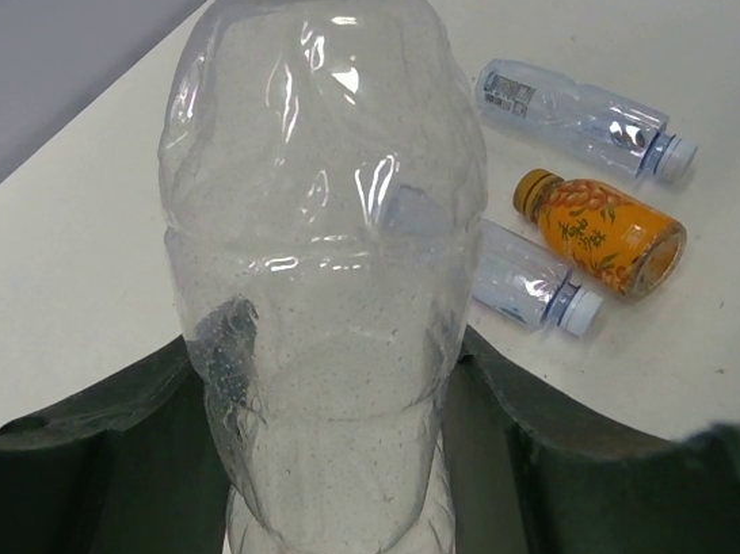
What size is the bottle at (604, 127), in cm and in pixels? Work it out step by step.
Physical size ≈ 18.4 cm
Edge pixels: (477, 77), (690, 162)
Size in pixels = √((690 - 477)² + (162 - 77)²) = 229 px
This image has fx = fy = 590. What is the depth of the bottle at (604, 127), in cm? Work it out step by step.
Depth = focal length × physical size / size in pixels = 590 × 18.4 / 229 = 47.4 cm
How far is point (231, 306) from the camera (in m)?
0.082
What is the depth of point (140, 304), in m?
0.514
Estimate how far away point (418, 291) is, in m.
0.085
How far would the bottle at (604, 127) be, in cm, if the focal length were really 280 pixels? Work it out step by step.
Depth = focal length × physical size / size in pixels = 280 × 18.4 / 229 = 22.5 cm
